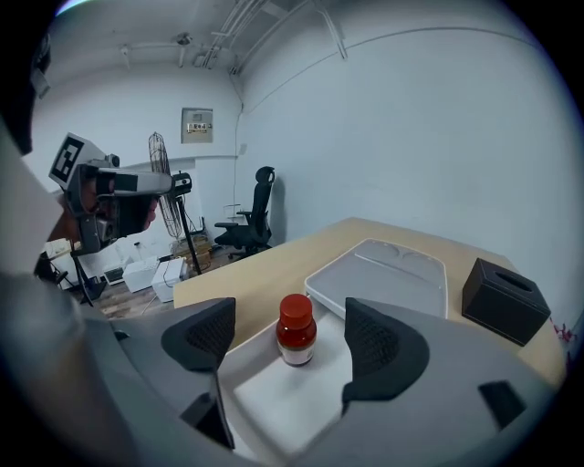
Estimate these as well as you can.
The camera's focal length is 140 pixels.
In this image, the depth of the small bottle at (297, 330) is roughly 11.6 centimetres.
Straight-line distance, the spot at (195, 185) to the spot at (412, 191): 242.5 centimetres.
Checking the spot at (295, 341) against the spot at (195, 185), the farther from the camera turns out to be the spot at (195, 185).
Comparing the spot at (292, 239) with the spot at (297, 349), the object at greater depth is the spot at (292, 239).
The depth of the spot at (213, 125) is 158.9 centimetres.
